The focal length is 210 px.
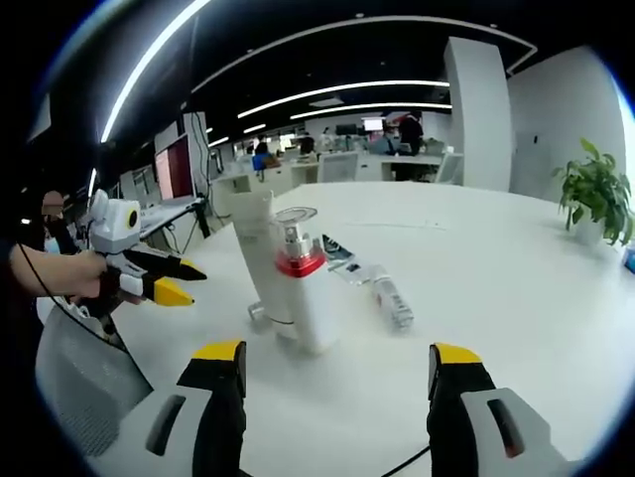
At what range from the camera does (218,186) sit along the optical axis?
3139mm

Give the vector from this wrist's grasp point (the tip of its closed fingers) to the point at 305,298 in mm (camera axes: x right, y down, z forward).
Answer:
(-34, -9, 55)

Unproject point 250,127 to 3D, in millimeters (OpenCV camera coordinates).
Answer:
(-2111, -3159, 4590)

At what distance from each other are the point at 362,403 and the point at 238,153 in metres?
5.806

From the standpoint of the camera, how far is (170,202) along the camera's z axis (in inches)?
25.81

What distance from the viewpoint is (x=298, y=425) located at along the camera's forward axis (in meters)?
0.147

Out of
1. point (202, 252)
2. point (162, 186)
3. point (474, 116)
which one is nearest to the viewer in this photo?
point (202, 252)

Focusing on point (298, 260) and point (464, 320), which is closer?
point (298, 260)

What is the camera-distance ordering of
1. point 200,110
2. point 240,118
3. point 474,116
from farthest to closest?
point 240,118 > point 200,110 > point 474,116

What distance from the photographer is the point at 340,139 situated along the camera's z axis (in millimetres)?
4576

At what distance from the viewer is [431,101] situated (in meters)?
3.862

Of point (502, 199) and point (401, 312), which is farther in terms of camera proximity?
point (502, 199)

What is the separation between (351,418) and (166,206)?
0.936 meters

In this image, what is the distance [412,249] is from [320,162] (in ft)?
4.955

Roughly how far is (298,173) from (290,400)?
2.673 metres

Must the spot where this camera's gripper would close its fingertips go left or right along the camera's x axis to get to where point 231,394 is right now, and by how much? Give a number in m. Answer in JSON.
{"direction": "left", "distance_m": 0.050}

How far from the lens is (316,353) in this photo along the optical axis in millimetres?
228

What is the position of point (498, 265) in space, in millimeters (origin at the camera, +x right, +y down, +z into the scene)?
(338, 37, 319)

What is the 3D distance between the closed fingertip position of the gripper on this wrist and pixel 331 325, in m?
0.100

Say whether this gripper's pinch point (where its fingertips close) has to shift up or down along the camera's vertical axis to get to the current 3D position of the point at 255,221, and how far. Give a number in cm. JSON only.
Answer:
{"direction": "up", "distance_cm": 8.0}

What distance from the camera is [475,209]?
1.972ft

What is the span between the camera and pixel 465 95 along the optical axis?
1.689 meters

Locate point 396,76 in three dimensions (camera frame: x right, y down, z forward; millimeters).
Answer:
(1422, -3684, 3211)

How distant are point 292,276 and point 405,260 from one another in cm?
27.5

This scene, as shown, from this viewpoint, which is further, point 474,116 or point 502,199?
point 474,116

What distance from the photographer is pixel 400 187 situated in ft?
3.011

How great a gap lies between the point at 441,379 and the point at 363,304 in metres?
0.236
